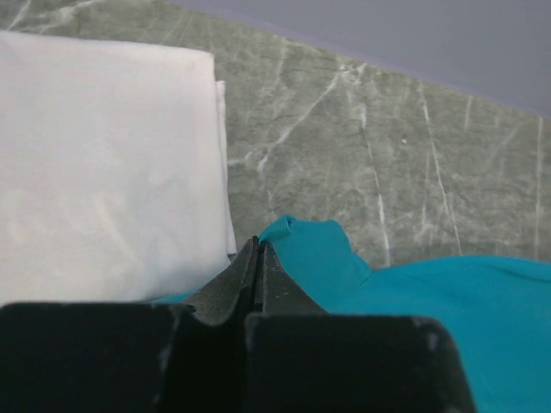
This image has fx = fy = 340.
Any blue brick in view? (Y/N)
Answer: N
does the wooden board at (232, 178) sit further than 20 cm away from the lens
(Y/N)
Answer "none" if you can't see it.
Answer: none
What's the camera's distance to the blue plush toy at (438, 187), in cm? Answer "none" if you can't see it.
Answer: none
